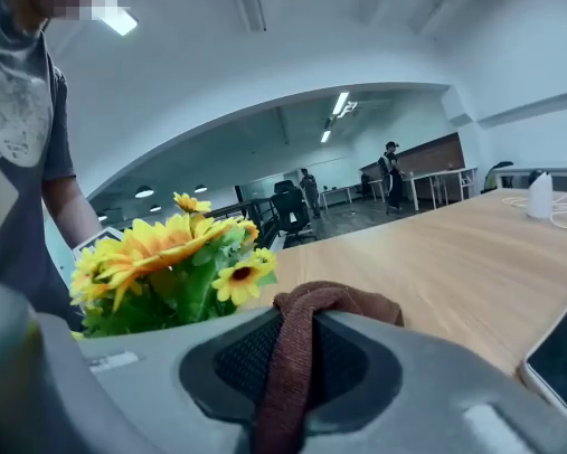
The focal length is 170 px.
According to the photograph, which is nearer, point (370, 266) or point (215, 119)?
point (370, 266)

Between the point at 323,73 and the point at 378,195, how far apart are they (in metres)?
4.188

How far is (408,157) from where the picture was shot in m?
3.525

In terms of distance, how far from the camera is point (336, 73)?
63.87 inches

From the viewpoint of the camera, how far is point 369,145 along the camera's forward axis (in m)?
4.721

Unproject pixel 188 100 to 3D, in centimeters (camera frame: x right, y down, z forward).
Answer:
(-132.7, -171.4, 182.4)

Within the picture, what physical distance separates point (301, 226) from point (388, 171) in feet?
7.123

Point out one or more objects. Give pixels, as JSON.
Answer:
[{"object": "brown cloth", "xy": [328, 302]}]

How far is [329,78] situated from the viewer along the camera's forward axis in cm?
165.0

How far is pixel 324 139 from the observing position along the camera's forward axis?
4.813m

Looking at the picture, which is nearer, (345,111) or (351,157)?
(345,111)

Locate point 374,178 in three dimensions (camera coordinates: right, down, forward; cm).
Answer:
(282.6, -152.6, 473.4)

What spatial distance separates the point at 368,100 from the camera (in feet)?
10.549

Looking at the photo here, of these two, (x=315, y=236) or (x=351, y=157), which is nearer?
(x=315, y=236)

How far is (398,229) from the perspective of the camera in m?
0.424

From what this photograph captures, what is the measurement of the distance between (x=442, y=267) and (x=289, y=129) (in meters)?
5.616

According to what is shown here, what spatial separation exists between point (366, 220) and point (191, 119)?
3.636 meters

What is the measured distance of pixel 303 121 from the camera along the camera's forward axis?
4.775 metres
